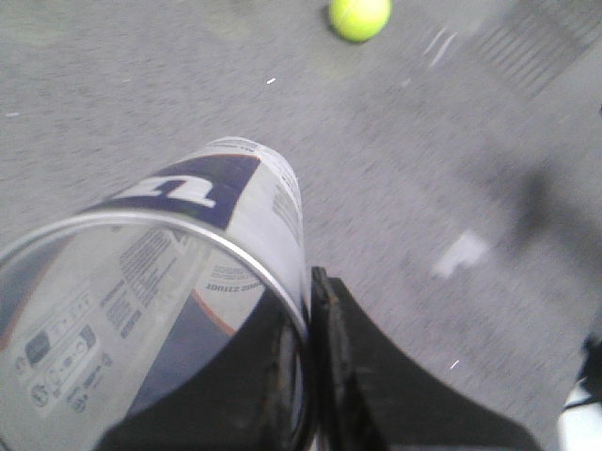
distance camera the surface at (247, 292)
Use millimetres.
It's roughly 182 millimetres from the lens.

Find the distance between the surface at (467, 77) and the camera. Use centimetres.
Roughly 58.7 centimetres.

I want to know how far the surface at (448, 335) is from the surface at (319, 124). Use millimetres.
~220 millimetres

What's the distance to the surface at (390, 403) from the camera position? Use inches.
The depth is 2.5 inches.

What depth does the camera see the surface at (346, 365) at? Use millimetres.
Looks like 78 millimetres.

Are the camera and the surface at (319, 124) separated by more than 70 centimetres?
no

